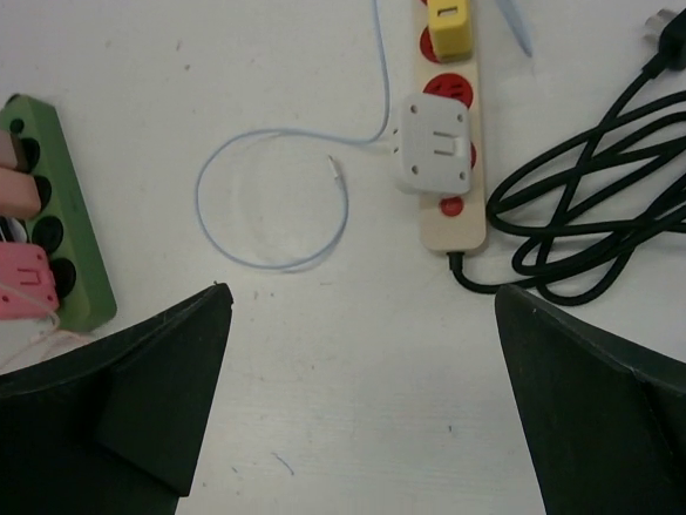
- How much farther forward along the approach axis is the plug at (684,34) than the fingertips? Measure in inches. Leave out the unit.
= 8.0
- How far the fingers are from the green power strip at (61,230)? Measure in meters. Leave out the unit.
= 0.388
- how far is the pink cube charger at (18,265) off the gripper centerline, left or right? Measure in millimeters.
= left by 291
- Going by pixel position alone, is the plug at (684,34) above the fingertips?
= yes
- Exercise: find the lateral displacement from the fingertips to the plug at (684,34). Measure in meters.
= right by 0.202
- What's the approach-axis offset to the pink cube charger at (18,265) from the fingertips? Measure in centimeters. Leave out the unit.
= 14.6
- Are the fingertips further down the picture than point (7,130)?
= yes
